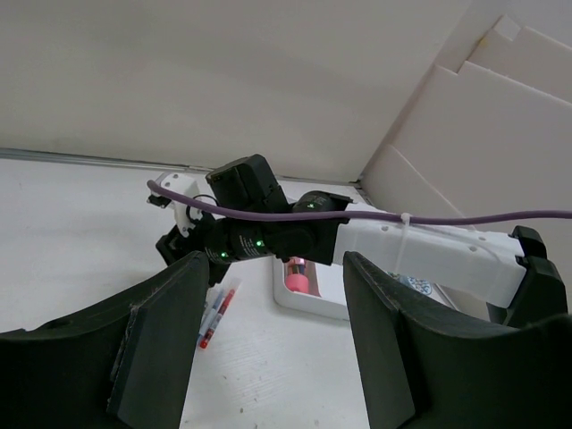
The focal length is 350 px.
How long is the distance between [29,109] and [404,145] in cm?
86.5

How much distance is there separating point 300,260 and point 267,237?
26.1 cm

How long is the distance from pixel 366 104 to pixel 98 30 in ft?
1.991

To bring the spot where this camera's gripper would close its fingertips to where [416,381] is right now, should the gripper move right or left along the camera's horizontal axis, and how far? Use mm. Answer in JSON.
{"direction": "right", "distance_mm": 29}

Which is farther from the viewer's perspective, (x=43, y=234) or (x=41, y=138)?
(x=41, y=138)

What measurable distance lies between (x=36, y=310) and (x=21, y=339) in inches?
18.57

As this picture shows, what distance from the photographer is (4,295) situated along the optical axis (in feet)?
1.376

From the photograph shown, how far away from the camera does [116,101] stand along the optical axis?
2.029ft

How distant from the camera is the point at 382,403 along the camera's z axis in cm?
8.7

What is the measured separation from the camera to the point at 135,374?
0.079 metres

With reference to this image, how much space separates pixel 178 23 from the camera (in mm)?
572

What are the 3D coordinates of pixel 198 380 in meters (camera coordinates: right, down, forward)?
(-0.115, 0.206, 0.446)

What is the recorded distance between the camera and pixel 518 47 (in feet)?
2.663

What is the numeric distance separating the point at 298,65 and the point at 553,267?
59.4cm

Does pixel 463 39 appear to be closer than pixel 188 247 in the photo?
No

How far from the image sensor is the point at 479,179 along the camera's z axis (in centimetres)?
81.6

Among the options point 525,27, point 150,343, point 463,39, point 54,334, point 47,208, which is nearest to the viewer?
point 54,334

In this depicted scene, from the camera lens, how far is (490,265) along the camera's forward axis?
32.1cm

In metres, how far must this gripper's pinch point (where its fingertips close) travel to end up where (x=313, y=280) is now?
0.489

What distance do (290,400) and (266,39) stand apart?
2.028 feet

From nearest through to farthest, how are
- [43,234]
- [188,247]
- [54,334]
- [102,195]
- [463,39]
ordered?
1. [54,334]
2. [188,247]
3. [43,234]
4. [102,195]
5. [463,39]

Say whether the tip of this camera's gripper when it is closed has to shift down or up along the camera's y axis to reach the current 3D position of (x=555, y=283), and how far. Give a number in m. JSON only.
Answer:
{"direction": "down", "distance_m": 0.038}

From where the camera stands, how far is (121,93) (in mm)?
612

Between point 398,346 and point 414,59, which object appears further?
point 414,59

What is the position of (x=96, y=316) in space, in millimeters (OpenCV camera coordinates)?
(-44, 22, 80)

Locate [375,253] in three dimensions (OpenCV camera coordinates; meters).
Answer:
(0.090, 0.035, 0.360)

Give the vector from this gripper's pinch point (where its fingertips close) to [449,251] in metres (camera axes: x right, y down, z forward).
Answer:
(0.160, 0.014, 0.184)
